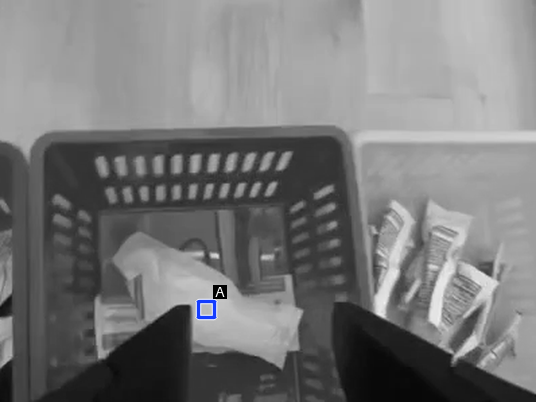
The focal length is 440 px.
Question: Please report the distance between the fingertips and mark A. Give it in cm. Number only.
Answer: 7.1

